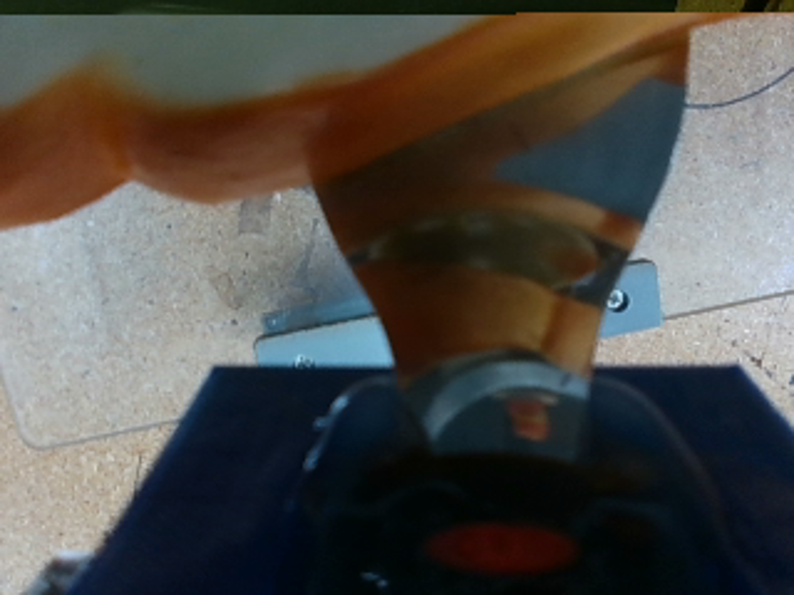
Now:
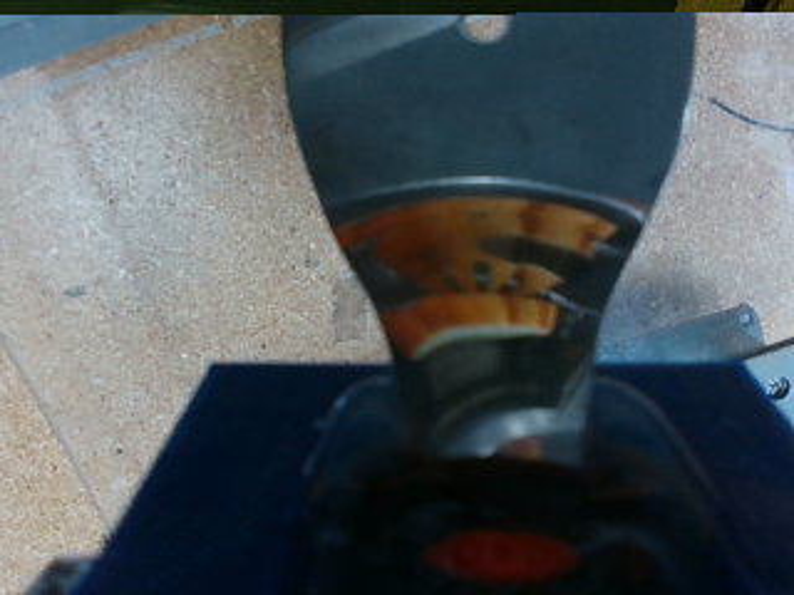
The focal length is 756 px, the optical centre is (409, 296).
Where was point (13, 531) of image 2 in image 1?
out of view
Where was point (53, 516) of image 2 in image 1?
out of view
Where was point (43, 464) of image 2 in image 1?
out of view
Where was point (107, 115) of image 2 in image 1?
out of view
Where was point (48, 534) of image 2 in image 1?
out of view
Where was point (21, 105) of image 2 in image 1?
out of view
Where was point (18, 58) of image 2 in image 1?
out of view
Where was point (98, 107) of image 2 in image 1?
out of view
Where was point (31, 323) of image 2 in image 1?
out of view
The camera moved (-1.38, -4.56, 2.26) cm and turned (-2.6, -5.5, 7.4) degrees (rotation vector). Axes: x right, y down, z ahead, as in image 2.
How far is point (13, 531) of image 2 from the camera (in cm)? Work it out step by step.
Same point in image 1: out of view, so can't triangulate
Estimated depth ≈ 27.5 cm
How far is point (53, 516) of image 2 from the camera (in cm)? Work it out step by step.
Same point in image 1: out of view, so can't triangulate
Estimated depth ≈ 27.4 cm
